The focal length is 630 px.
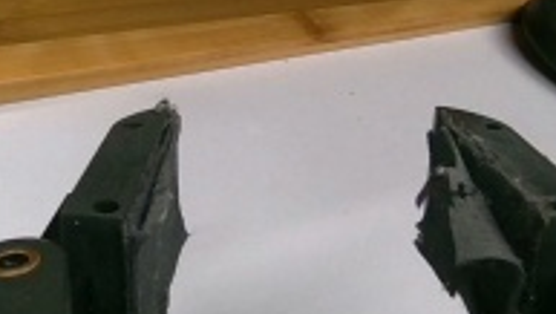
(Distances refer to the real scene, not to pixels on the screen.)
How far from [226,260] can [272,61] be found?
0.108 meters

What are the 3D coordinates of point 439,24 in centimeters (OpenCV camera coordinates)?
(8.2, -6.8, 32.0)

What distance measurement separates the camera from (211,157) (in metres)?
0.221

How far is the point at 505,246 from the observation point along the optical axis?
0.081m

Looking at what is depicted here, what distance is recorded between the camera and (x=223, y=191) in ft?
0.691

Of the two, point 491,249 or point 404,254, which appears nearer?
point 491,249

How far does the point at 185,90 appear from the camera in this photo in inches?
9.56

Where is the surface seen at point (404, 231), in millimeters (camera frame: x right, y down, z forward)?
(43, 26, 218)

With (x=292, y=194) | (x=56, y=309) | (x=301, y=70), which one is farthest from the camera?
(x=301, y=70)

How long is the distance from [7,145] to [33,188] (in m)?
0.021

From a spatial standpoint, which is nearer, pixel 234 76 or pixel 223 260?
pixel 223 260

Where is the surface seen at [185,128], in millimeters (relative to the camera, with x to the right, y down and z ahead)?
(-34, -11, 228)

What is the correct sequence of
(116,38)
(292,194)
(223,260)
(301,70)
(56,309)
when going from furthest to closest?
(301,70) > (116,38) > (292,194) > (223,260) > (56,309)

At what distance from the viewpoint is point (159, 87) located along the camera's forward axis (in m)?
0.240

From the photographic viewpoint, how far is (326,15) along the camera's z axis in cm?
28.9

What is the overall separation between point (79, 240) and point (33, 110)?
6.19 inches

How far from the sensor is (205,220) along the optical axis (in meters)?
0.200

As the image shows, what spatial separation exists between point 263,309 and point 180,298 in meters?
0.024

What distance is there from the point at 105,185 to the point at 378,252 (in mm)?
143

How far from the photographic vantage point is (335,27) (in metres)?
0.286

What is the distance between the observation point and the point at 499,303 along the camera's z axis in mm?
81

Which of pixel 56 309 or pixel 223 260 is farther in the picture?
pixel 223 260

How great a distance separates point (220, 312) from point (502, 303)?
11.0 cm
